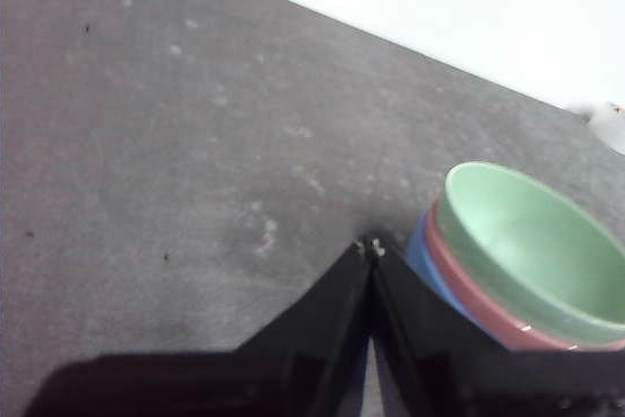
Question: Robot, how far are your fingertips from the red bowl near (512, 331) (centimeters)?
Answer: 17.5 cm

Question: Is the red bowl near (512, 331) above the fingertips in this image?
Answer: No

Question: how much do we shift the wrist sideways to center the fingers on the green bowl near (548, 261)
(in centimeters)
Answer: Right 13.8 cm

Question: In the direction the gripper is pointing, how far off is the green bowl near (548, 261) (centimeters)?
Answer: 23.3 cm

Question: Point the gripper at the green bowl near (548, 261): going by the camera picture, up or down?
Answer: Down

